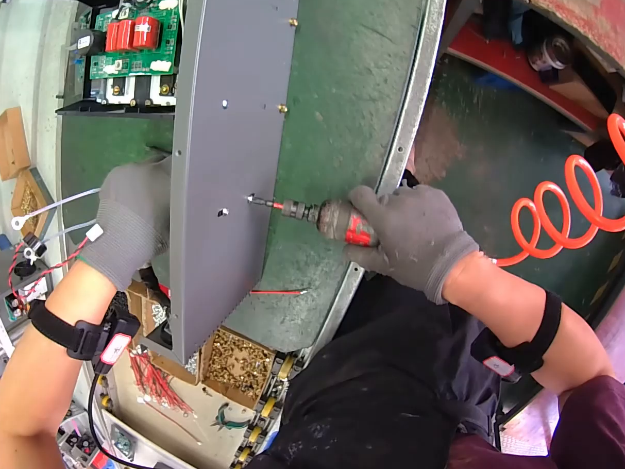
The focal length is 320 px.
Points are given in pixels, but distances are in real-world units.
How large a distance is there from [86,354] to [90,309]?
0.04 meters

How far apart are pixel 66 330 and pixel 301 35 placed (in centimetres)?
40.2

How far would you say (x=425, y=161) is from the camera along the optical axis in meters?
1.10

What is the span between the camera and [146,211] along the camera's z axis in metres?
0.24

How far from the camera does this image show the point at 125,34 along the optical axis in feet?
0.62

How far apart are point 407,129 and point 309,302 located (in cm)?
27.4

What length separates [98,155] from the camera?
476mm

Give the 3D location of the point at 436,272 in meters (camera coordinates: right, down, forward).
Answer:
(0.107, 0.031, 0.255)

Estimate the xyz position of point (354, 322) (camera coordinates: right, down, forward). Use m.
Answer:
(0.077, 0.151, 0.534)

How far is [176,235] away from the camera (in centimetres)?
22.8

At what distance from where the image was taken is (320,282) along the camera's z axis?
442 millimetres

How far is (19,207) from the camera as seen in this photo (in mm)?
577

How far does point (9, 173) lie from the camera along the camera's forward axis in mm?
537

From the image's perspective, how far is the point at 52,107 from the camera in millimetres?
467

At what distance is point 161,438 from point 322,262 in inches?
43.44

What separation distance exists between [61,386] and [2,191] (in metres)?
0.93

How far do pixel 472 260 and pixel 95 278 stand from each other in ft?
1.06

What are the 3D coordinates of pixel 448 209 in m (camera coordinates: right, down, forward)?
(0.127, -0.023, 0.275)
